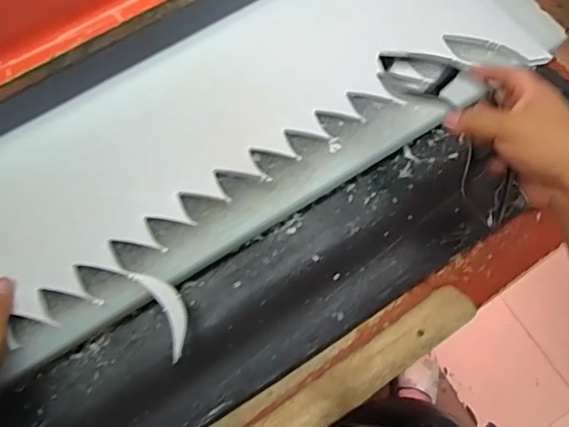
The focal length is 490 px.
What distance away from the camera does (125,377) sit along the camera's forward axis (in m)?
0.491

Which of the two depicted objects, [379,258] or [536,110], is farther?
[379,258]

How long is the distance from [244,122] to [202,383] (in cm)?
34.0

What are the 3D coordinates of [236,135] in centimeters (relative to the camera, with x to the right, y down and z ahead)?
(-6.5, -10.6, 65.9)

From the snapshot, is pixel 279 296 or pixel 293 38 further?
pixel 293 38

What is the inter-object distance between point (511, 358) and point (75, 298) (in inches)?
54.19

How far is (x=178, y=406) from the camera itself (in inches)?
18.44

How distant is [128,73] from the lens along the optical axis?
0.557m

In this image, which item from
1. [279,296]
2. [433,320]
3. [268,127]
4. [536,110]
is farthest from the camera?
[268,127]

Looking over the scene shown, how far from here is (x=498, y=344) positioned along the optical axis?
4.868 feet

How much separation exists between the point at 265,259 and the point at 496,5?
1.383 feet

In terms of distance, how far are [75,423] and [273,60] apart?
0.469m

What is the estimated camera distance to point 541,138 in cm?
35.5

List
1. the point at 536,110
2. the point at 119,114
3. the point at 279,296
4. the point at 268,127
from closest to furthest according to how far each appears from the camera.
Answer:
1. the point at 536,110
2. the point at 279,296
3. the point at 119,114
4. the point at 268,127

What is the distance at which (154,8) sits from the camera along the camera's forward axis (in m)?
0.500

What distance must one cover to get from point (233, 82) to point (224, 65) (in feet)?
0.083

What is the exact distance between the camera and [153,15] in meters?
0.509

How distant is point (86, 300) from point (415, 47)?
493 mm

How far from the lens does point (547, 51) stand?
56.5cm

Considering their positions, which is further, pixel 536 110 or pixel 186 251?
pixel 186 251

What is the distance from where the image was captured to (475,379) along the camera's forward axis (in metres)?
1.471

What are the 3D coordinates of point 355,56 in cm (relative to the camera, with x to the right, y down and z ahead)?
(9.3, -20.7, 64.1)

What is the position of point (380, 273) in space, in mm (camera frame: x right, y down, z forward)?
(100, 63, 510)
